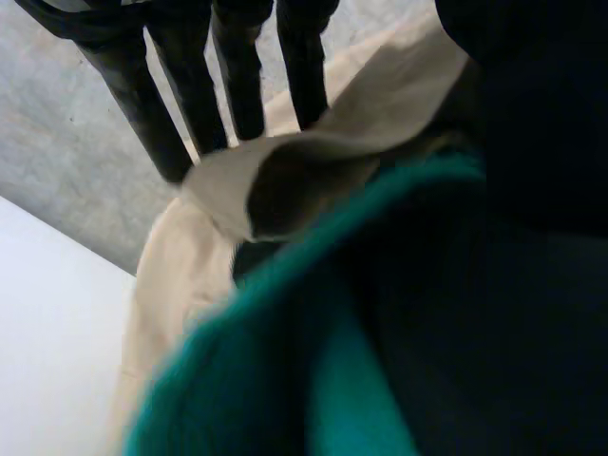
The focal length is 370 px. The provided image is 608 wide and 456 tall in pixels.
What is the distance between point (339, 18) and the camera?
0.479 metres

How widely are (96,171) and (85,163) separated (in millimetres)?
14

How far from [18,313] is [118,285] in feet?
0.331

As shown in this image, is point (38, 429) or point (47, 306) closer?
point (38, 429)

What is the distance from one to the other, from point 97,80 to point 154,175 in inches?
4.85

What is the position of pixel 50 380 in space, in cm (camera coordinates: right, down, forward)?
(-22.9, 13.4, 33.2)

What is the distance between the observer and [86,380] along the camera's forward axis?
0.343 metres

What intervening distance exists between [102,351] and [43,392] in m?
0.057

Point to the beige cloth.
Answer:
[313, 151]

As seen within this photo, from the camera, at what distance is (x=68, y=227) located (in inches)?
17.69

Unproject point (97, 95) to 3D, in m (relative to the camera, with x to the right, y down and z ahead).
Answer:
(-0.242, -0.158, 0.431)

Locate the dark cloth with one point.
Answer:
[531, 190]

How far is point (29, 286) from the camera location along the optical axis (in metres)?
0.375

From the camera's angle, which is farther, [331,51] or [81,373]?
[331,51]

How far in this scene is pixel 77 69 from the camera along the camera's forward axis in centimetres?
42.2

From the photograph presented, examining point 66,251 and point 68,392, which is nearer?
point 68,392

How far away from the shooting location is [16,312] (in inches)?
13.89

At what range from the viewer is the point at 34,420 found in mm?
309

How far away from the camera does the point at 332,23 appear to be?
0.478 m

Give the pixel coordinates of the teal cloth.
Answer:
[285, 361]
